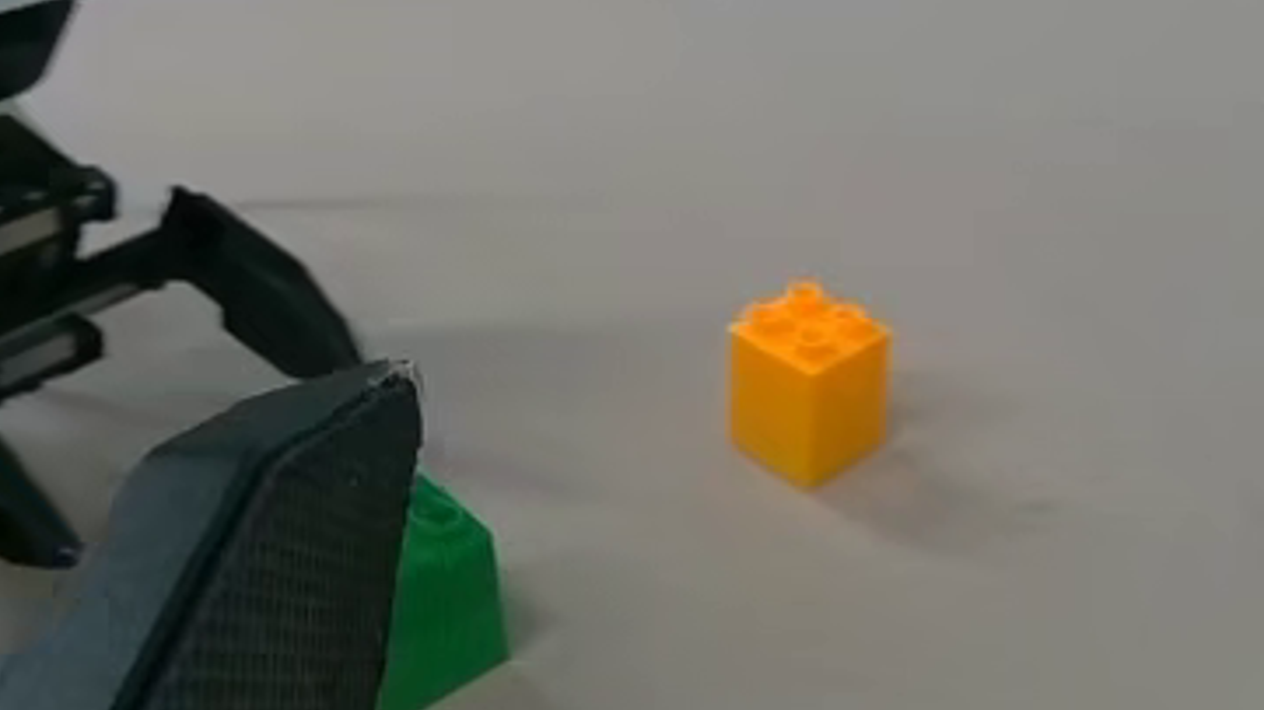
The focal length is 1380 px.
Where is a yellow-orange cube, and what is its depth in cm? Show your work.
Location: (807, 351)
Endpoints: (812, 285), (812, 484)
Size in the image = 484 - 285 = 199 px
Physical size ≈ 5.0 cm
Depth = focal length × physical size / size in the image = 1380 × 5.0 / 199 = 34.7 cm
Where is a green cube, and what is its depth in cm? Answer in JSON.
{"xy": [449, 631], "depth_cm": 27.4}
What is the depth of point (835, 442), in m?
0.342
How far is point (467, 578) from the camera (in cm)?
27.5
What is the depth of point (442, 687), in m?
0.277
